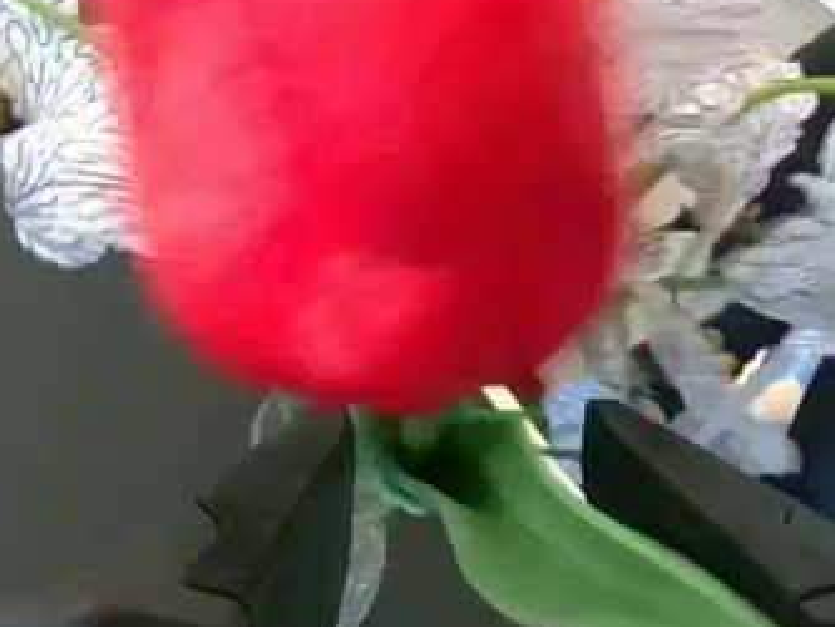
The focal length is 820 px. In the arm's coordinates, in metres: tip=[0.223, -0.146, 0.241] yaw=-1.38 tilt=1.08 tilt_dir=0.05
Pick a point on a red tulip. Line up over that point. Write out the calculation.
Red tulip: pixel (347, 119)
Going straight down, the gripper lands at: (479, 442)
Offset right in the image ≈ -0.027 m
Offset up in the image ≈ 0.001 m
Image right, in the arm's axes = (cos(yaw), sin(yaw)) = (cos(-1.38), sin(-1.38)) = (0.190, -0.982)
Image up, in the arm's axes = (-sin(yaw), cos(yaw)) = (0.982, 0.190)
Move = offset right * image right + offset up * image up = -0.027 * (0.190, -0.982) + 0.001 * (0.982, 0.190) = (-0.004, 0.027) m
Goal = tip + move = (0.223, -0.146) + (-0.004, 0.027) = (0.219, -0.119) m
Distance to move = sqrt((-0.004)^2 + 0.027^2) = 0.027 m
Lined up before the move (within 0.02 m)? 0.027 >= 0.02, so no
